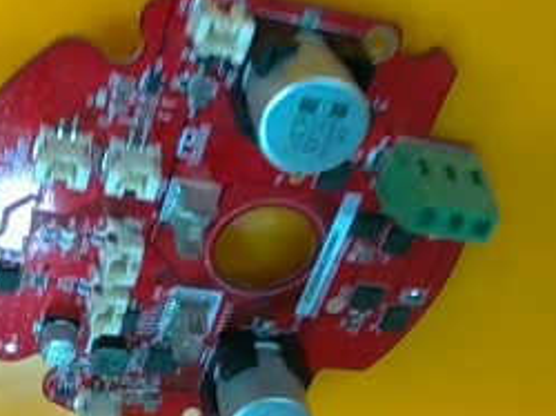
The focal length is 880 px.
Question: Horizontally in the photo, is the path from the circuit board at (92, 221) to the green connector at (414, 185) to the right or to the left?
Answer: Right

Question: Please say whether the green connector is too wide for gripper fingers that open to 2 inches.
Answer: No

